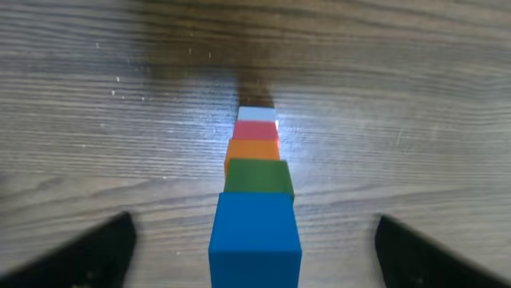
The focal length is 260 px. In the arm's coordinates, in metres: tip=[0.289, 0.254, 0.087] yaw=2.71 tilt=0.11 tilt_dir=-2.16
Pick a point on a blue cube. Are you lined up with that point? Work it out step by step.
Blue cube: pixel (268, 222)
Going straight down, the gripper lands at: (255, 227)
Gap right in the image: about 0.004 m
Gap up in the image: about 0.012 m
Image right, in the arm's axes = (cos(yaw), sin(yaw)) = (cos(2.71), sin(2.71)) = (-0.908, 0.418)
Image up, in the arm's axes = (-sin(yaw), cos(yaw)) = (-0.418, -0.908)
Move = gap right * image right + gap up * image up = 0.004 * (-0.908, 0.418) + 0.012 * (-0.418, -0.908) = (-0.009, -0.009) m
New position = tip + move = (0.289, 0.254) + (-0.009, -0.009) = (0.280, 0.245) m
Distance to move = sqrt((-0.009)^2 + (-0.009)^2) = 0.013 m
Lined up (within 0.02 m)? 0.013 < 0.02, so yes
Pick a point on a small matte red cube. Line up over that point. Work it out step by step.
Small matte red cube: pixel (251, 130)
Going straight down, the gripper lands at: (255, 227)
Gap right in the image: about -0.003 m
Gap up in the image: about 0.018 m
Image right, in the arm's axes = (cos(yaw), sin(yaw)) = (cos(2.71), sin(2.71)) = (-0.908, 0.418)
Image up, in the arm's axes = (-sin(yaw), cos(yaw)) = (-0.418, -0.908)
Move = gap right * image right + gap up * image up = -0.003 * (-0.908, 0.418) + 0.018 * (-0.418, -0.908) = (-0.005, -0.018) m
New position = tip + move = (0.289, 0.254) + (-0.005, -0.018) = (0.284, 0.236) m
Distance to move = sqrt((-0.005)^2 + (-0.018)^2) = 0.019 m
Lined up to begin with (within 0.02 m)? 0.019 < 0.02, so yes
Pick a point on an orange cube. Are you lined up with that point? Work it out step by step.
Orange cube: pixel (249, 149)
Going straight down, the gripper lands at: (255, 227)
Gap right in the image: about -0.003 m
Gap up in the image: about 0.016 m
Image right, in the arm's axes = (cos(yaw), sin(yaw)) = (cos(2.71), sin(2.71)) = (-0.908, 0.418)
Image up, in the arm's axes = (-sin(yaw), cos(yaw)) = (-0.418, -0.908)
Move = gap right * image right + gap up * image up = -0.003 * (-0.908, 0.418) + 0.016 * (-0.418, -0.908) = (-0.004, -0.016) m
New position = tip + move = (0.289, 0.254) + (-0.004, -0.016) = (0.285, 0.238) m
Distance to move = sqrt((-0.004)^2 + (-0.016)^2) = 0.016 m
Lined up (within 0.02 m)? 0.016 < 0.02, so yes
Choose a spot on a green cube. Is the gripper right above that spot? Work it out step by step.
Green cube: pixel (254, 175)
Going straight down, the gripper lands at: (255, 227)
Gap right in the image: about 0.000 m
Gap up in the image: about 0.015 m
Image right, in the arm's axes = (cos(yaw), sin(yaw)) = (cos(2.71), sin(2.71)) = (-0.908, 0.418)
Image up, in the arm's axes = (-sin(yaw), cos(yaw)) = (-0.418, -0.908)
Move = gap right * image right + gap up * image up = 0.000 * (-0.908, 0.418) + 0.015 * (-0.418, -0.908) = (-0.006, -0.014) m
New position = tip + move = (0.289, 0.254) + (-0.006, -0.014) = (0.283, 0.240) m
Distance to move = sqrt((-0.006)^2 + (-0.014)^2) = 0.015 m
Lined up (within 0.02 m)? 0.015 < 0.02, so yes
